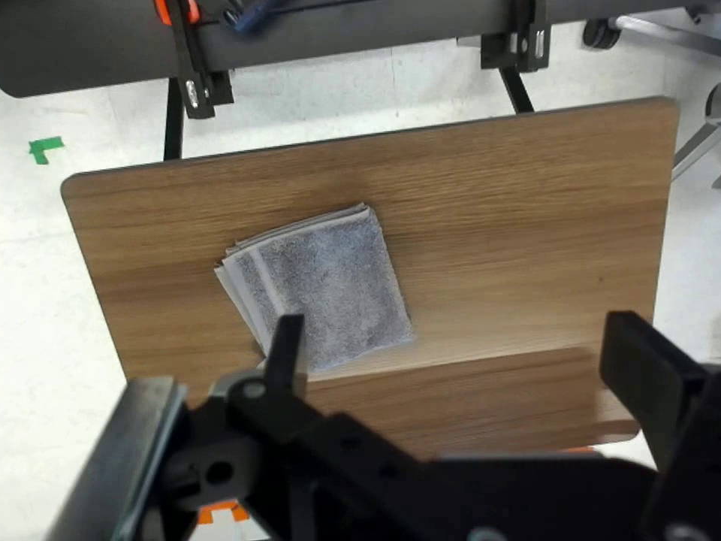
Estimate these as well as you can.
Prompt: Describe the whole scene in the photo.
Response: A folded cloth lies on a wood-grain tabletop, seen from above. Black gripper parts fill the bottom of the view, and a dark surface runs along the top. The pale floor is visible around the table, with a bit of tape on it at the left.

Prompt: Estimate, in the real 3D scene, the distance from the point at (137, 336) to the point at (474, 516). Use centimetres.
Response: 62.6cm

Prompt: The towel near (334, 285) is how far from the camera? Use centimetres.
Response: 58.5cm

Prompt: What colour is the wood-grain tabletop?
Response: Brown

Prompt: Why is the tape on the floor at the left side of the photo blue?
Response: It's green, not blue.

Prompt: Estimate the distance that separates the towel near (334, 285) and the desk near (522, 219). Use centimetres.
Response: 21.5cm

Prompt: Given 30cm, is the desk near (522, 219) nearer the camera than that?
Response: No

